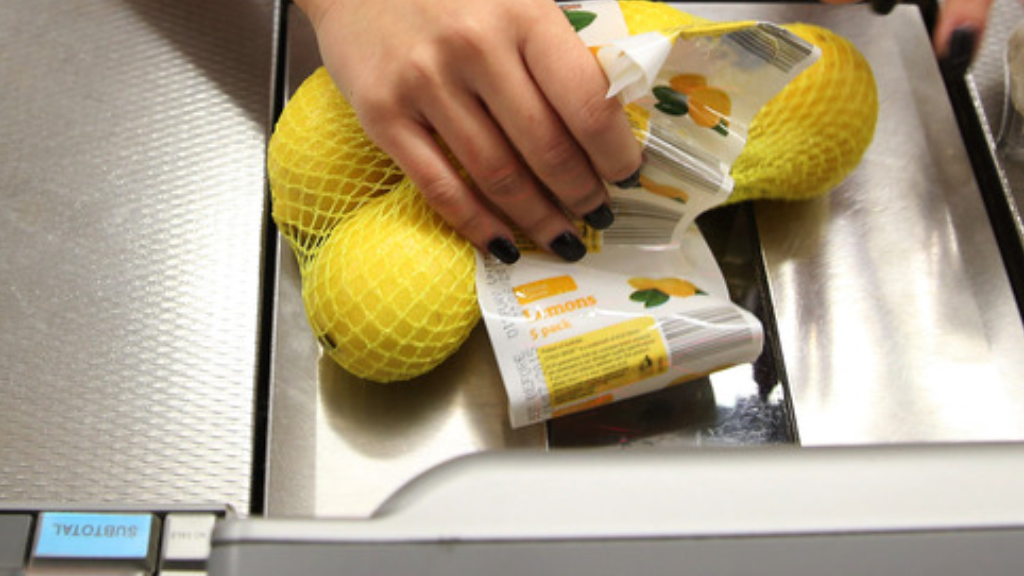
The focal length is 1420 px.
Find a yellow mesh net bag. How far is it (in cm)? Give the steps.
Location: (430, 268)
Endpoints: (298, 260), (876, 98)
Size in pixels = sqrt((876 - 298)^2 + (260 - 98)^2) = 600 px
True size ≈ 21.7 cm
Depth = focal length * true size / size in pixels = 1420 * 21.7 / 600 = 51.4 cm
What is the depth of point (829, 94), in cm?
52.3
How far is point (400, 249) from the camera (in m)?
0.485
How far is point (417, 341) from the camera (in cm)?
48.2
